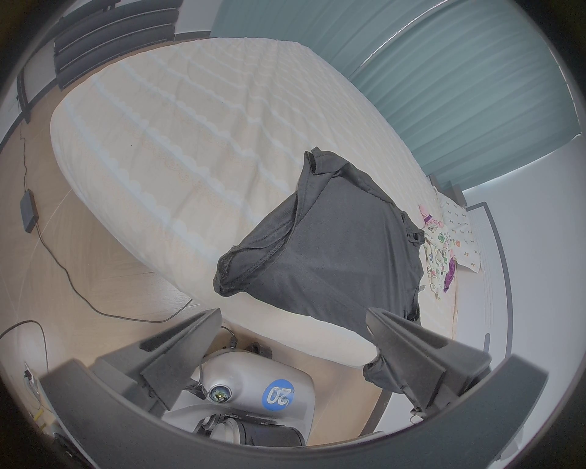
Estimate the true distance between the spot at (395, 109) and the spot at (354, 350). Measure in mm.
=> Roughly 1772 millimeters.
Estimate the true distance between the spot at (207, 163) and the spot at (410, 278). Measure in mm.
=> Roughly 582 millimeters.
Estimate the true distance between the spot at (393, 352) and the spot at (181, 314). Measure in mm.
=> Roughly 618 millimeters.
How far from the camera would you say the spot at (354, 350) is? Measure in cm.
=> Roughly 25.1 centimeters.
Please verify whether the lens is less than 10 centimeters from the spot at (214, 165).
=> Nope.
